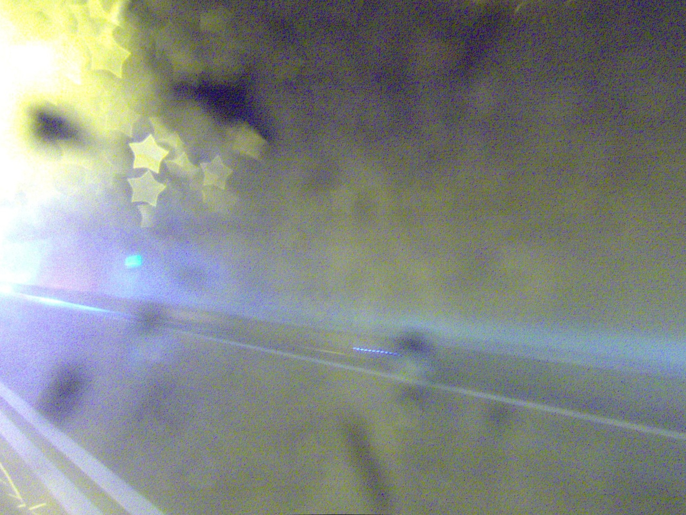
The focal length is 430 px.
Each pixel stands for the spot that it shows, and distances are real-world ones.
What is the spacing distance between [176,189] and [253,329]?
4.97 meters

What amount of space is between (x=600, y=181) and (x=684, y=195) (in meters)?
0.87

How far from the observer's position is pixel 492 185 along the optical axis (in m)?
6.32

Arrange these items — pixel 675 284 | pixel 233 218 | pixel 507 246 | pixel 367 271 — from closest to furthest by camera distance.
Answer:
pixel 675 284 → pixel 507 246 → pixel 367 271 → pixel 233 218

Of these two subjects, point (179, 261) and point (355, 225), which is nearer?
point (355, 225)

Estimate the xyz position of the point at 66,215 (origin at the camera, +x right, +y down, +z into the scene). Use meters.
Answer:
(-12.42, -1.83, 19.18)

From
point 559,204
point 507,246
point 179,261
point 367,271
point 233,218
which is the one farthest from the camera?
point 179,261

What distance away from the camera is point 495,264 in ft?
20.7

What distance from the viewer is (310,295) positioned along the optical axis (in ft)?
29.0

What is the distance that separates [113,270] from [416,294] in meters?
13.2

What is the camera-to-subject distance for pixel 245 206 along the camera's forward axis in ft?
33.9

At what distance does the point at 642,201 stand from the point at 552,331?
1890 mm

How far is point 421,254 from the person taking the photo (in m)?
7.16

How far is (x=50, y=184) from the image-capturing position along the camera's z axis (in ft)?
61.4

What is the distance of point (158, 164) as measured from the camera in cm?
1235

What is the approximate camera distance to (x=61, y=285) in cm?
2012

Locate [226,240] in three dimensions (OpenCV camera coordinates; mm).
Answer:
(-2994, -437, 10939)

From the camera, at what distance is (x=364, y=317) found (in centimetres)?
778

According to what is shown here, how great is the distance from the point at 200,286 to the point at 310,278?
14.1ft

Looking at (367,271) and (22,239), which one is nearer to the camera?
(367,271)

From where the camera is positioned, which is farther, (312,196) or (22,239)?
(22,239)

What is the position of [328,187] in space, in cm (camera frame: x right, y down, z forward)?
(-28, -134, 848)

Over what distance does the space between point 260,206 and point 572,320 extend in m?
6.88
